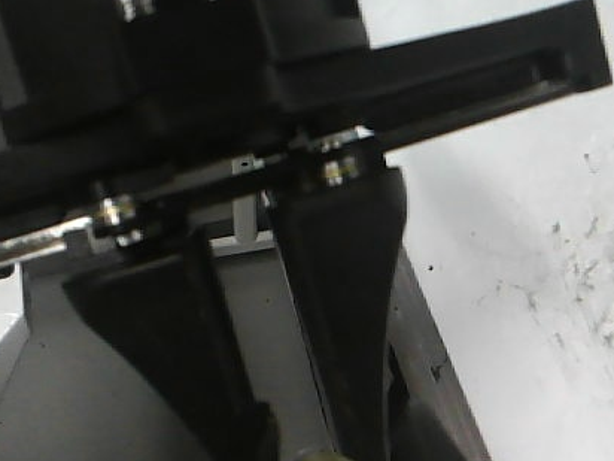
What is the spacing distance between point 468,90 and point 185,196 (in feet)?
0.19

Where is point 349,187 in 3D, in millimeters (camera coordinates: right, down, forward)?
(8, -8, 135)

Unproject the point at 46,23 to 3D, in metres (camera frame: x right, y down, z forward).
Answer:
(-0.042, -0.033, 0.121)

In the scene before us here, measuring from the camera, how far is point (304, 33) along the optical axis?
0.398ft

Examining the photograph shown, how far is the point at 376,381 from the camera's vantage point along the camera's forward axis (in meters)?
0.14

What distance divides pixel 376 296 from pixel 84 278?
54 mm

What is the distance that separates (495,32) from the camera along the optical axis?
14.1cm

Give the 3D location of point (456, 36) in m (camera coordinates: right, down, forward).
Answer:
(0.028, -0.036, 0.137)

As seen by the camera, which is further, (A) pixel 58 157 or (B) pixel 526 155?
(B) pixel 526 155

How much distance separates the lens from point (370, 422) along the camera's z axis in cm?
14.3

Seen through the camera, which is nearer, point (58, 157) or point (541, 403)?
point (58, 157)

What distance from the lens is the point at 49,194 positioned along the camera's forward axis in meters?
0.13

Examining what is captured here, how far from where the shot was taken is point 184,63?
11.8cm

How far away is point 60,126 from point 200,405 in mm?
56

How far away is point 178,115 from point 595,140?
0.20m

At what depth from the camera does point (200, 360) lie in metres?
0.14

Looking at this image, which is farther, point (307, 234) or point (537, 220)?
point (537, 220)

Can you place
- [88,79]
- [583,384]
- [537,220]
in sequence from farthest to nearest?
[537,220] > [583,384] > [88,79]

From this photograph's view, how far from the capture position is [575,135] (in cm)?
27.8

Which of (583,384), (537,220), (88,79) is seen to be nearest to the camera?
(88,79)

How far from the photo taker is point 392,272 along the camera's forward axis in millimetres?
142

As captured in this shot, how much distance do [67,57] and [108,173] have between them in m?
0.02
